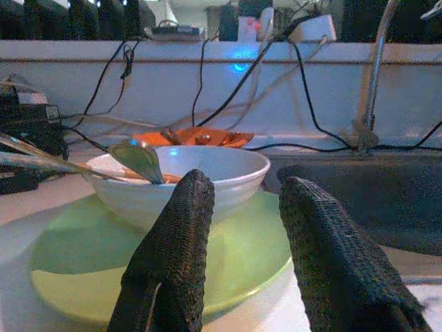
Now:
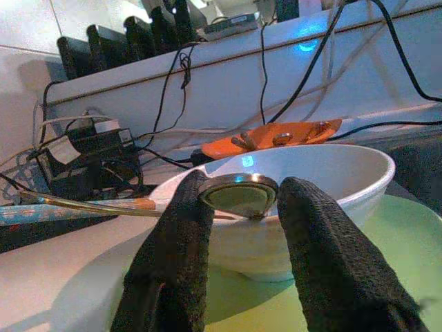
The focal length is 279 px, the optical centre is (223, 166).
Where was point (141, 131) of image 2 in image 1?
[71, 111]
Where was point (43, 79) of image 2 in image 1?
out of view
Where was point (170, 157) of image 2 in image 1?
[98, 142]
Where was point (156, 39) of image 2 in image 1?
[101, 23]
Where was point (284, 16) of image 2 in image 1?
[225, 37]
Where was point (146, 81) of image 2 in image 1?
[84, 62]
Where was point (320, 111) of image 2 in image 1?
[242, 124]
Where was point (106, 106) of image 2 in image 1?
[34, 77]
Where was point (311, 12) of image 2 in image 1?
[246, 40]
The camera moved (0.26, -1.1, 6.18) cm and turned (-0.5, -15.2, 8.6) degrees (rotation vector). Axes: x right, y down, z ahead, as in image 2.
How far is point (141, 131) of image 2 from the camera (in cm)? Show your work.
Match in image 1: (71, 111)
Lens distortion: small
Without the rotation = (71, 111) rotated by (0.5, 15.2, -8.6) degrees = (150, 130)
Disparity in x = 150 − 141 = 9 px, too small to triangulate
Estimated depth ≈ 66.5 cm
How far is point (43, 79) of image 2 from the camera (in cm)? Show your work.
Match in image 1: out of view, so can't triangulate
Estimated depth ≈ 70.8 cm
